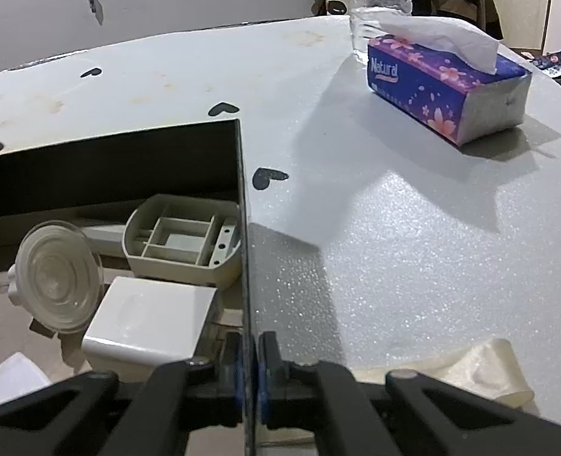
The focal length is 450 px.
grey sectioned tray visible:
YES
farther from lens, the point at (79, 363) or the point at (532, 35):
The point at (532, 35)
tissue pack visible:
YES
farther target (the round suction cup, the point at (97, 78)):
The point at (97, 78)
